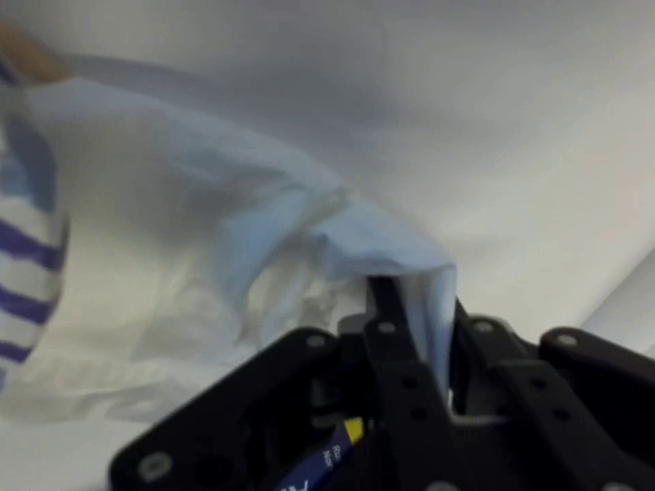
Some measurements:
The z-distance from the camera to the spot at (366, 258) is 150 millimeters.
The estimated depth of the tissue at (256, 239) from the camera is 146 millimeters.
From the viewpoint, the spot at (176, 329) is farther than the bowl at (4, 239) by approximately 90 millimeters.
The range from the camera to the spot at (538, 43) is 135 millimeters.
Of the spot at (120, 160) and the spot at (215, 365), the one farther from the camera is the spot at (215, 365).
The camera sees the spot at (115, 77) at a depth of 105 millimeters.
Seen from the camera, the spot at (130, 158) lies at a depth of 117 millimeters.
